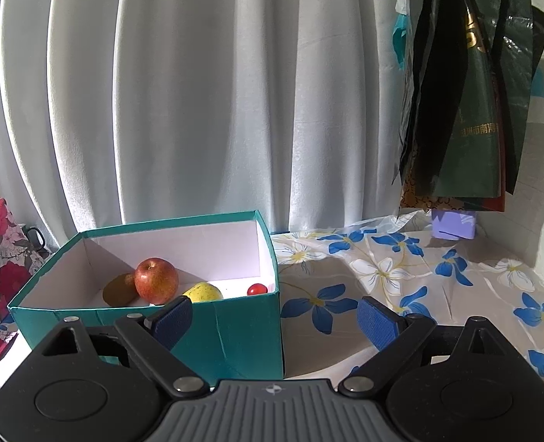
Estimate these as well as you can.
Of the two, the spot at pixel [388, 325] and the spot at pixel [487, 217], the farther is the spot at pixel [487, 217].
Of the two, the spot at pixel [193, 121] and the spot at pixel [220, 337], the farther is the spot at pixel [193, 121].
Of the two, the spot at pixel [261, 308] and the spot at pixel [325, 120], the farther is the spot at pixel [325, 120].
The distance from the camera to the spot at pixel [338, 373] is 25.6 centimetres.
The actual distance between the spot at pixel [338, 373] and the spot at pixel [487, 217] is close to 48.0 centimetres.
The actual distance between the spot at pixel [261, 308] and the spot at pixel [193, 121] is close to 39.5 centimetres.
